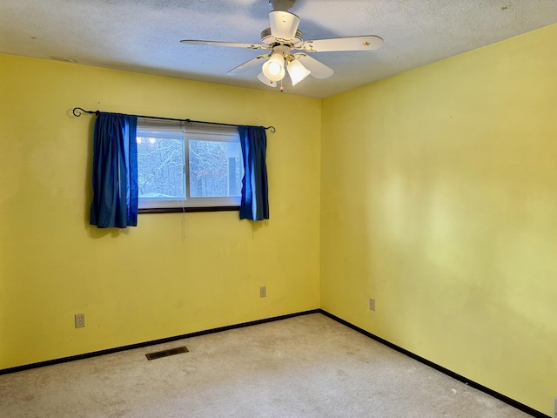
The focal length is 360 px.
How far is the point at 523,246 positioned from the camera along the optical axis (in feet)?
7.51

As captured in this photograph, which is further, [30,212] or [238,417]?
[30,212]

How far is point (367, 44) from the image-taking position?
1.77 metres

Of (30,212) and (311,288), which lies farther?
(311,288)

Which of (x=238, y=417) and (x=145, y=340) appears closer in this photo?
(x=238, y=417)

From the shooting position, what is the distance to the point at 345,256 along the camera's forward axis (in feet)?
12.3

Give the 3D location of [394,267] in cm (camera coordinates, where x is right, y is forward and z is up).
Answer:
(102, 320, -52)

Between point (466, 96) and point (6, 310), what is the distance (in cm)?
371

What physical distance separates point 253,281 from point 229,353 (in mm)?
819

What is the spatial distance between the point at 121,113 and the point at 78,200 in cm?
79

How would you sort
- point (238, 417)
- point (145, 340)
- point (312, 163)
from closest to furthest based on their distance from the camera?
point (238, 417), point (145, 340), point (312, 163)

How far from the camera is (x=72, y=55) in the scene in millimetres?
2668

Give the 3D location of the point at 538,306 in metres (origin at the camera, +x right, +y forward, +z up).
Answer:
(1.59, 2.23, -0.60)

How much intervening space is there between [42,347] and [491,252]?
3.40m

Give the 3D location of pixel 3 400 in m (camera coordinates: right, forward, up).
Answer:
(-1.81, 2.40, -1.26)

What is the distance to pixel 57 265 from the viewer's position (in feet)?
9.46

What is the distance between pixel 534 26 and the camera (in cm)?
214

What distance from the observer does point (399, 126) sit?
3111 millimetres

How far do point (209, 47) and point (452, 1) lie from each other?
1.51m

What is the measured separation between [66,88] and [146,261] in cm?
154

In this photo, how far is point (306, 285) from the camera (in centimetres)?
407

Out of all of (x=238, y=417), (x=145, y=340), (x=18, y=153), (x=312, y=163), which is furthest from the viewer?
(x=312, y=163)

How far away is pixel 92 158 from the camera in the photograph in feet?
9.72
